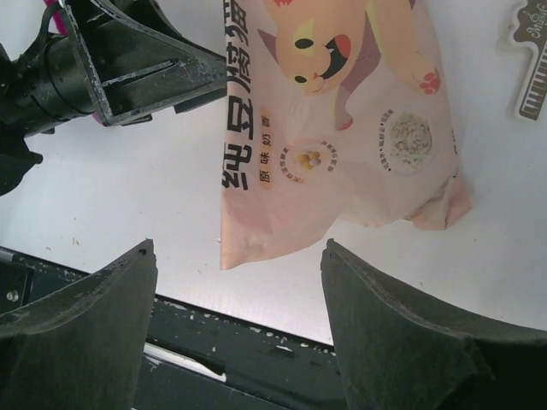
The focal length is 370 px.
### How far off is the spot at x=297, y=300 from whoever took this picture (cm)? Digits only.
34.6

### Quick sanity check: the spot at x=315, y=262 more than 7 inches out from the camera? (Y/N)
Y

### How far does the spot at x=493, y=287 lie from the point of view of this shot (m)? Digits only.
0.305

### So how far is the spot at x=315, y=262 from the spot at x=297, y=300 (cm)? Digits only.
3.9

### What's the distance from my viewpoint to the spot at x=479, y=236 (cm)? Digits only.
31.0

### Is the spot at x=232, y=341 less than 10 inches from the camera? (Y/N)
N

